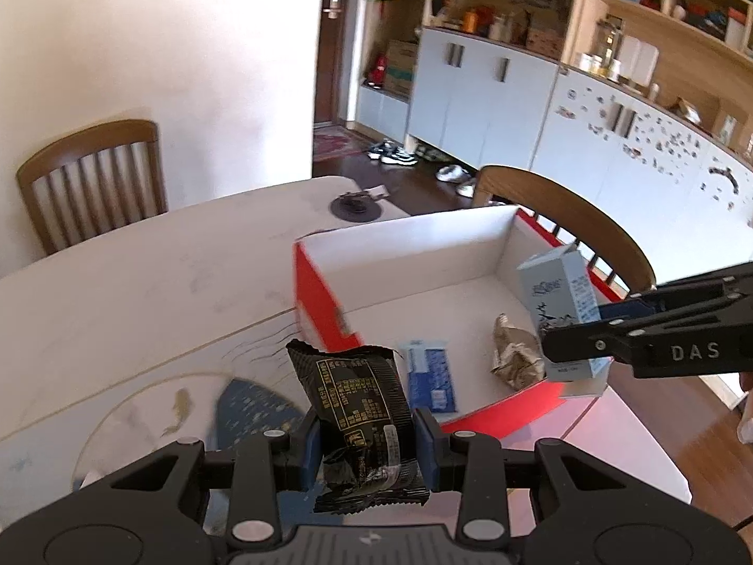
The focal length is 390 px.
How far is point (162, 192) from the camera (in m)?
1.03
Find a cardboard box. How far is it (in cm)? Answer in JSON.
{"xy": [400, 52], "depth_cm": 227.9}
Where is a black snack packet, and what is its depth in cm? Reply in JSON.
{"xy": [353, 389], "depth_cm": 13.7}
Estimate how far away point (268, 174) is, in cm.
133.0
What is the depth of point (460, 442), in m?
0.10
